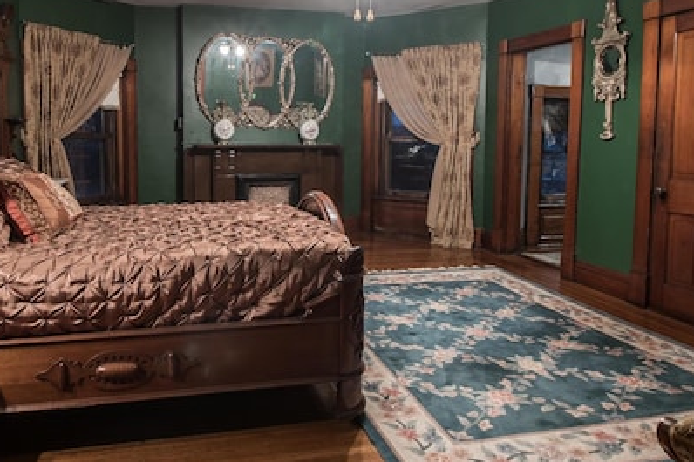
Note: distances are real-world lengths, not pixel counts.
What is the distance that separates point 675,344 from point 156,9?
219 inches

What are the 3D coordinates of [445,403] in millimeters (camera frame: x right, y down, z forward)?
(447, 803, 2644)

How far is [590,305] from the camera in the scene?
4247 mm

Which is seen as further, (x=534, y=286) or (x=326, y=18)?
(x=326, y=18)

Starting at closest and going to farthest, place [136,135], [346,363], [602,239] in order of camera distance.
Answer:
1. [346,363]
2. [602,239]
3. [136,135]

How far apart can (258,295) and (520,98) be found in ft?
14.5

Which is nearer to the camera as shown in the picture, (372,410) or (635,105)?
(372,410)

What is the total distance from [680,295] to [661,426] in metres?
3.36

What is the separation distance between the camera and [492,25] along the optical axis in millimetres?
5758

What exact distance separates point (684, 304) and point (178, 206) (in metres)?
3.59

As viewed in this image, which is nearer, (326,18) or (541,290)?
(541,290)

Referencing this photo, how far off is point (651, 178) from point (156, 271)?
370cm

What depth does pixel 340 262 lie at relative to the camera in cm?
234

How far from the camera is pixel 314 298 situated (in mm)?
2328

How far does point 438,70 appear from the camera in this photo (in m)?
6.08

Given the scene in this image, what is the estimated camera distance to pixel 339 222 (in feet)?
9.57

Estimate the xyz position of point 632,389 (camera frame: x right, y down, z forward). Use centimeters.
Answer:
(140, 77, 290)

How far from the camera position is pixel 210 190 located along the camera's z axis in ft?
19.0

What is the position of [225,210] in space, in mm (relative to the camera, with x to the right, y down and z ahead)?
(-791, -138, 3331)

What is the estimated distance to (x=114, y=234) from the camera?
2.50 metres

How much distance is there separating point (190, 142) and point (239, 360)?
159 inches

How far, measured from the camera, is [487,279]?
479 cm

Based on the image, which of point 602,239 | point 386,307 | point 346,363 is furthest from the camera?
point 602,239
